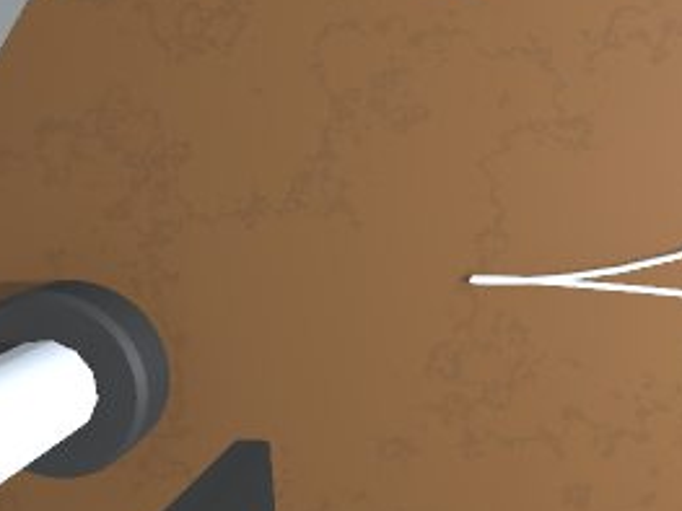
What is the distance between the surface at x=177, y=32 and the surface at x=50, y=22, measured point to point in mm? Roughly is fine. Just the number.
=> 59
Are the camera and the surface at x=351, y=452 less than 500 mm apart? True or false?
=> true
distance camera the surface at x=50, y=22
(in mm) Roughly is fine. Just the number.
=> 334
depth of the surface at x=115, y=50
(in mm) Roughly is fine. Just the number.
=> 327
